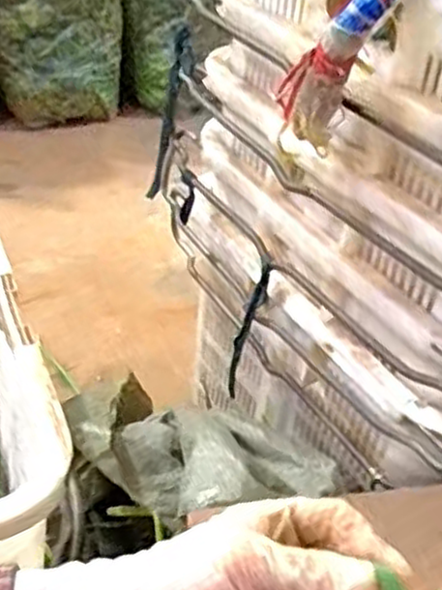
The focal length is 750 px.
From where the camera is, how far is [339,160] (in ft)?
2.138

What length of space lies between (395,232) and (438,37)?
146 mm

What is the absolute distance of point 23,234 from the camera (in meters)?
1.370

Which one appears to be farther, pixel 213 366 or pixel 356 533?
pixel 213 366

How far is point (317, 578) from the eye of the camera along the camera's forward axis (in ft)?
1.033

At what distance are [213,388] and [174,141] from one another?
323 mm

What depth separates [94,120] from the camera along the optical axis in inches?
68.61

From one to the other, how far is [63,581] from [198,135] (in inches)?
24.93

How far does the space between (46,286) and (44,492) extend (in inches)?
31.12

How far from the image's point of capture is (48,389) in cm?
60.3

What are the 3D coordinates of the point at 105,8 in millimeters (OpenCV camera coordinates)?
(-259, -634, 1674)

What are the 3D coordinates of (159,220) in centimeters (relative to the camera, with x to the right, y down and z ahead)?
(-12.1, -14.1, 142.7)

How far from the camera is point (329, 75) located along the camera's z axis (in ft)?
1.793

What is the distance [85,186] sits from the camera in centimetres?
157.6

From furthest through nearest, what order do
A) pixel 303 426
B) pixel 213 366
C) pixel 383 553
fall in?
pixel 213 366
pixel 303 426
pixel 383 553

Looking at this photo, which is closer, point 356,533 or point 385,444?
point 356,533

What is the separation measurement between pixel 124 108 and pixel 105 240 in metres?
0.607

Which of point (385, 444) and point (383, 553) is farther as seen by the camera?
point (385, 444)

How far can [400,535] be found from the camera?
51.9 cm

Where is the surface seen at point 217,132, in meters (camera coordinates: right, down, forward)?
(-0.007, -0.182, 0.859)

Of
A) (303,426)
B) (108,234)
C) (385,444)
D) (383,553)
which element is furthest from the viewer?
(108,234)

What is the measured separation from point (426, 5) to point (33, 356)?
407 mm

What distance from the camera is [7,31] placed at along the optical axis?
1.556 m
